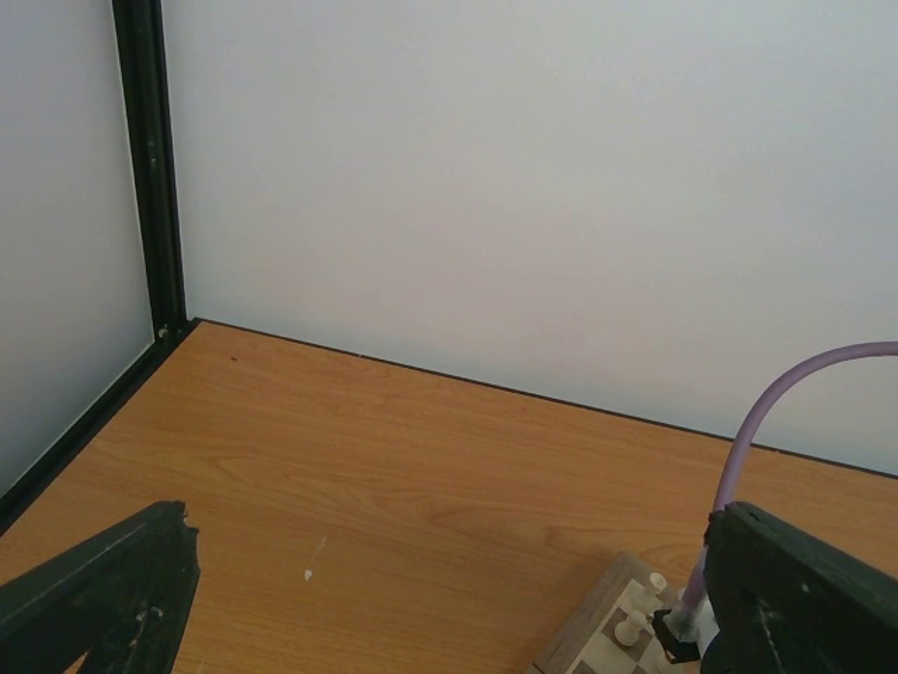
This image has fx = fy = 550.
### Along the line the hand is pointing, how far ahead of the fingertips does the chessboard located at column 591, row 645 lie, in cm? Roughly is fine.
20 centimeters

### Q: how far are the fingertips from the pawn located at column 627, row 631, in cm? Roughly is fine.
38 centimeters

### how much do we translate the arm in the plane perpendicular to the gripper's axis to target the chessboard located at column 591, row 645
(Unit: cm) Roughly is fine.
Right by 10 centimeters, then down by 30 centimeters

